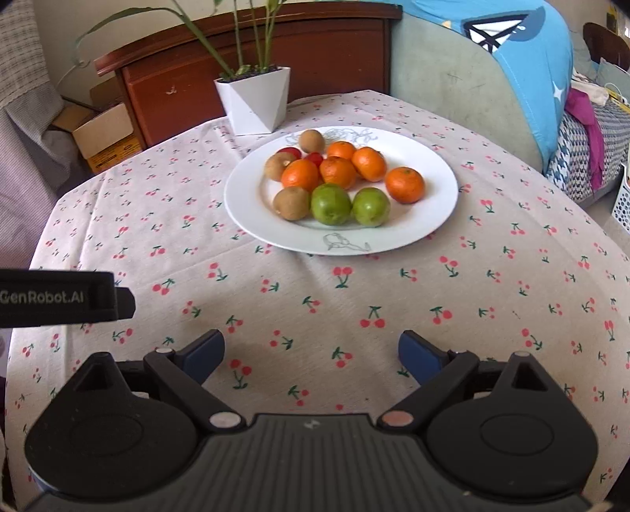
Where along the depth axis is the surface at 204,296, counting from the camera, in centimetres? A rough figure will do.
About 19 cm.
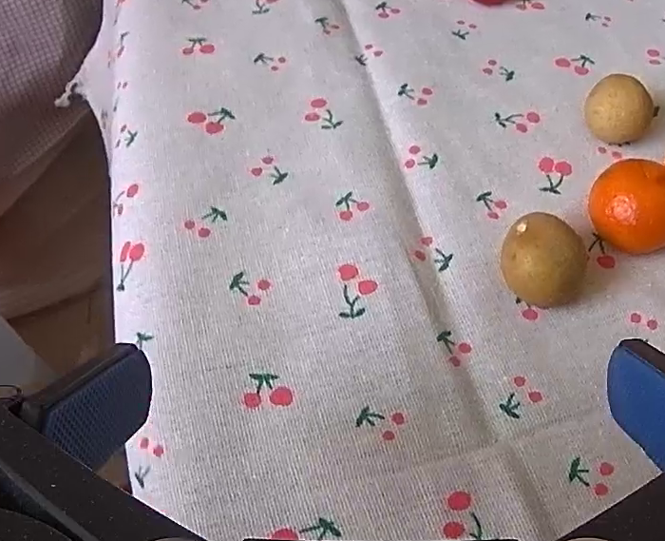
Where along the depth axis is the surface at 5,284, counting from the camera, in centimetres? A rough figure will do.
About 55 cm.
